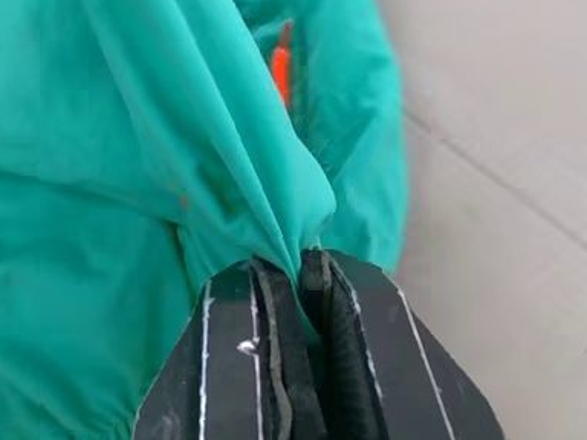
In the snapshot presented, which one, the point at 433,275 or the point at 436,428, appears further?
the point at 433,275

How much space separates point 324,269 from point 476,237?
0.413ft

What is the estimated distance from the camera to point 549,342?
184mm

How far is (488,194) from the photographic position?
204 mm

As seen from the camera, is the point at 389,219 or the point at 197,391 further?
the point at 389,219

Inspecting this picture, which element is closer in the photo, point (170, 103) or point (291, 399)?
point (291, 399)

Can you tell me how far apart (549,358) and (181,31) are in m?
0.146

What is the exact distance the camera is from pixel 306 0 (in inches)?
8.55

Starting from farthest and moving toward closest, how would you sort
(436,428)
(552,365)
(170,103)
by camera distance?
(552,365), (170,103), (436,428)

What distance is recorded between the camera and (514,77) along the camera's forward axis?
0.224 metres

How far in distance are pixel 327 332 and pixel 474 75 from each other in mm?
169

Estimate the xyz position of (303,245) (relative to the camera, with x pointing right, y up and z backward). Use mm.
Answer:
(1, -4, -91)

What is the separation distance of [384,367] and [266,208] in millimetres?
32

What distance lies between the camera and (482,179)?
0.206 metres

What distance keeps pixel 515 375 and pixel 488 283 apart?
28 mm

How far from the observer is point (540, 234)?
199mm

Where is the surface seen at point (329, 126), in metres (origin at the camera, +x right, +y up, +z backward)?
(0.011, 0.031, -0.197)

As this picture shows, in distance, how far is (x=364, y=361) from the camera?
0.223 ft

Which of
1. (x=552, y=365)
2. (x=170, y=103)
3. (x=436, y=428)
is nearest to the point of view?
(x=436, y=428)

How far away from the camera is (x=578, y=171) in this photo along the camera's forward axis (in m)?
0.208

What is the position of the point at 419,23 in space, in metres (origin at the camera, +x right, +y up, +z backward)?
(0.048, 0.075, -0.233)

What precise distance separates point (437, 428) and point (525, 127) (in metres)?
0.174

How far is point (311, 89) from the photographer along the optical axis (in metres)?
0.203
